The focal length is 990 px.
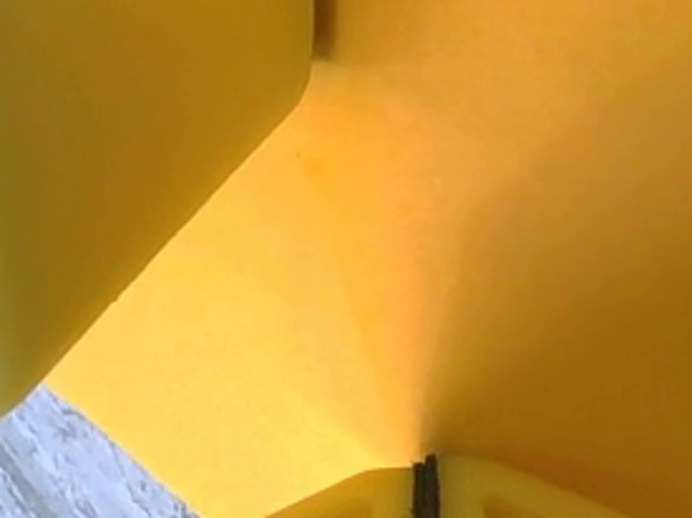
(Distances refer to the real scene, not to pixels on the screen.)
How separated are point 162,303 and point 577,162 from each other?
0.184ft

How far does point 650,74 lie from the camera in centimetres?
6.8

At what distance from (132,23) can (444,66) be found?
0.03 m

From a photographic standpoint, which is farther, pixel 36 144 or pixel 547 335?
pixel 547 335

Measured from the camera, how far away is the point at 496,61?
0.246 feet

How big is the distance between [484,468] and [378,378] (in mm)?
13

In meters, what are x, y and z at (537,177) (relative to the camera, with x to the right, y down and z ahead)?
(0.015, -0.006, 0.077)

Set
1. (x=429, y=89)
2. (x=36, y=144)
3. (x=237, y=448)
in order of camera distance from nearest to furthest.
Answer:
(x=36, y=144) < (x=429, y=89) < (x=237, y=448)

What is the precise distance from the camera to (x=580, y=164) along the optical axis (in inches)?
2.93

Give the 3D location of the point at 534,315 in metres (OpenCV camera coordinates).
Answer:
(0.016, 0.005, 0.082)

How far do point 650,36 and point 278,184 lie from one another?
4.1cm

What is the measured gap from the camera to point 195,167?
74 mm

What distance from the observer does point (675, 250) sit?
7.3 cm

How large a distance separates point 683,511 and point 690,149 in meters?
0.03

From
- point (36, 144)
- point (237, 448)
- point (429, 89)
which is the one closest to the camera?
point (36, 144)

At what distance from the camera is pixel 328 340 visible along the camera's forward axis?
9.9 centimetres

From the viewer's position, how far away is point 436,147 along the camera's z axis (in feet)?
0.27

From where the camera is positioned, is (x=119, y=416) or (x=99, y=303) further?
(x=119, y=416)

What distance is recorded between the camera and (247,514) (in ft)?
0.39

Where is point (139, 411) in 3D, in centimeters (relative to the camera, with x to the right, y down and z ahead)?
(-2.5, 1.8, 12.5)

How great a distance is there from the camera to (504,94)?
0.248 feet

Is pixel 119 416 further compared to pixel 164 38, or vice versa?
pixel 119 416
